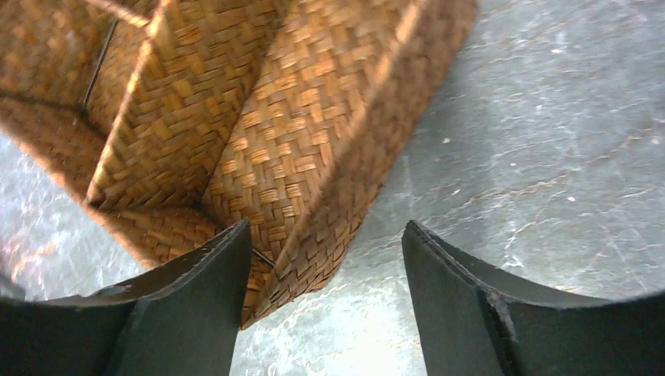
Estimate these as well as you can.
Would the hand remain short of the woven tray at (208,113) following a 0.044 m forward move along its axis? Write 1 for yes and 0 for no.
1
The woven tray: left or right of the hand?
left
